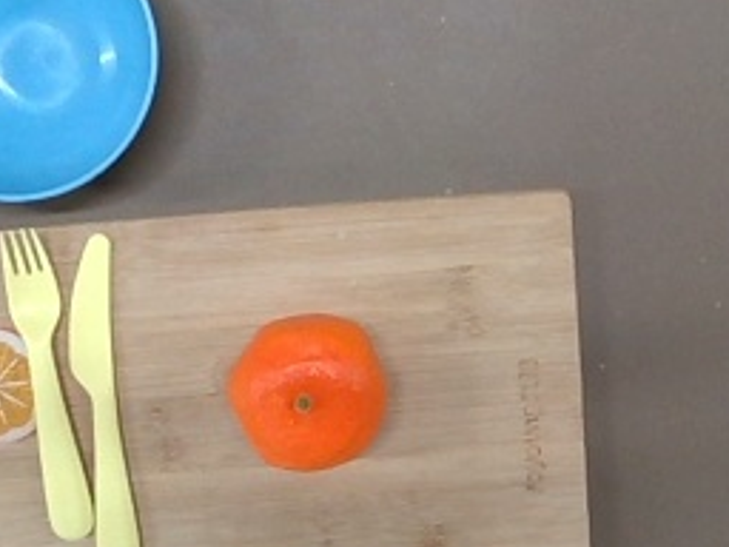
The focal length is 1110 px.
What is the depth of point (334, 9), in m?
0.553
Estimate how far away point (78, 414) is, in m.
0.552
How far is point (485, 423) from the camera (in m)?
0.558
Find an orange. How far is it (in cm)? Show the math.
Location: (306, 388)
Endpoints: (284, 321), (333, 467)
Apparent span = √((333 - 284)² + (467 - 321)²) = 154 px
True span ≈ 7.1 cm
Depth = focal length · true span / apparent span = 1110 · 7.1 / 154 = 51.2 cm
